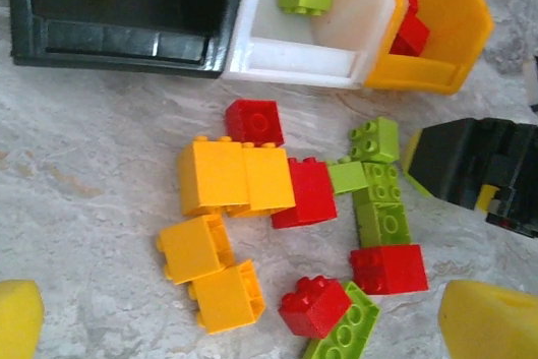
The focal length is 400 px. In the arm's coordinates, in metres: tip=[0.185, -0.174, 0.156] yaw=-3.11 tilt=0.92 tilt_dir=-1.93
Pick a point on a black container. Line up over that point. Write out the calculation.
Black container: pixel (159, 14)
Going straight down, the gripper lands at: (120, 307)
Gap right in the image: about 0.005 m
Gap up in the image: about 0.195 m
Image right, in the arm's axes = (cos(yaw), sin(yaw)) = (cos(-3.11), sin(-3.11)) = (-1.000, -0.032)
Image up, in the arm's axes = (-sin(yaw), cos(yaw)) = (0.032, -1.000)
Move = gap right * image right + gap up * image up = 0.005 * (-1.000, -0.032) + 0.195 * (0.032, -1.000) = (0.001, -0.195) m
Target = tip + move = (0.185, -0.174) + (0.001, -0.195) = (0.186, -0.369) m
Distance to move = sqrt(0.001^2 + (-0.195)^2) = 0.195 m
Lined up before moving (within 0.02 m)? 0.195 >= 0.02, so no
